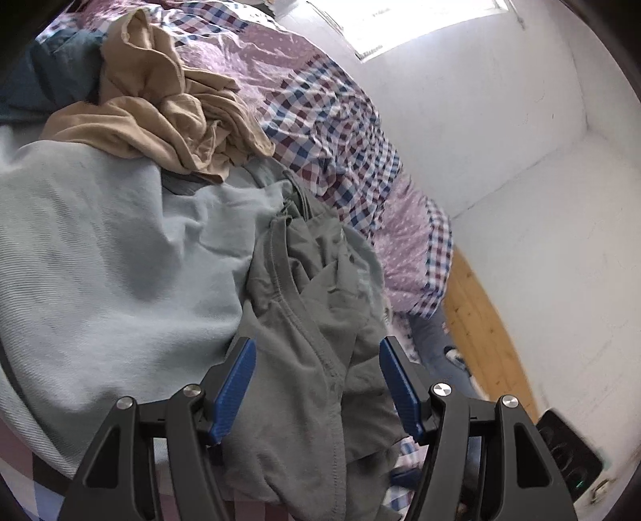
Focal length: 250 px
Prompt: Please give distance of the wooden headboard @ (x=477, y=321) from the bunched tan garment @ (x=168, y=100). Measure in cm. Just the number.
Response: 135.7

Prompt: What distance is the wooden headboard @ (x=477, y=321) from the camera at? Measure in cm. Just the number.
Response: 103.5

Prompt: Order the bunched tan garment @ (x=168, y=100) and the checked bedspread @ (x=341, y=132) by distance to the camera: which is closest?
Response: bunched tan garment

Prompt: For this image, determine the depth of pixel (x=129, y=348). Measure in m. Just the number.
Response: 0.098

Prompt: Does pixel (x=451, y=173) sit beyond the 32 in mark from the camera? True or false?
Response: True

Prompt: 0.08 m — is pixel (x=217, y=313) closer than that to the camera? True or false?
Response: False

